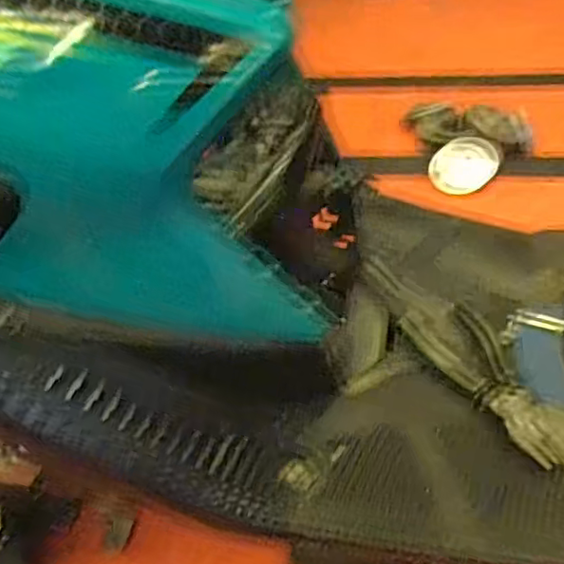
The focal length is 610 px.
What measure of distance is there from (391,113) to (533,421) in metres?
1.602

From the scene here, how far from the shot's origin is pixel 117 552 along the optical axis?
27.93 inches

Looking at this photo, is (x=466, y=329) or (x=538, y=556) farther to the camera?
(x=466, y=329)

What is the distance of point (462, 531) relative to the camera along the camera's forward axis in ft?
1.499

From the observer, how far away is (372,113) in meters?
1.954

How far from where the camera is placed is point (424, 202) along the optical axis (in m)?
1.285

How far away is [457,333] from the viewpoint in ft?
1.870

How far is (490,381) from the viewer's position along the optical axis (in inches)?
20.69

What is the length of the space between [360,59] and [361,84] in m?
0.112

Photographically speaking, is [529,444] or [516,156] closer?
[529,444]

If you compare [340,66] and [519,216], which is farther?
[340,66]

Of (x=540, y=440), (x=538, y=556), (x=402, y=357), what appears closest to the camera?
(x=538, y=556)

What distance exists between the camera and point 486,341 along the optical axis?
0.566m

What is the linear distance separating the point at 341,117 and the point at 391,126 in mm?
167

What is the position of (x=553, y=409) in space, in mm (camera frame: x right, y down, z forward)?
(230, 108, 516)

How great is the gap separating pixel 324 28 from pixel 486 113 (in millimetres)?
856

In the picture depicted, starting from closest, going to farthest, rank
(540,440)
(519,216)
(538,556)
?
(538,556), (540,440), (519,216)

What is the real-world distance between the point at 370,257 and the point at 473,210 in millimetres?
717

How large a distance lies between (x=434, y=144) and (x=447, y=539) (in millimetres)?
1120

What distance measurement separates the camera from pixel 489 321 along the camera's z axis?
1.932 ft

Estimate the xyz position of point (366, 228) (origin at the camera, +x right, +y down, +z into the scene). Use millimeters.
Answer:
(95, -61, 686)

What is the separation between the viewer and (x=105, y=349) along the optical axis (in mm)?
364

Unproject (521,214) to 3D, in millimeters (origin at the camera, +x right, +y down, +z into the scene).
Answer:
(501, -142, 1271)
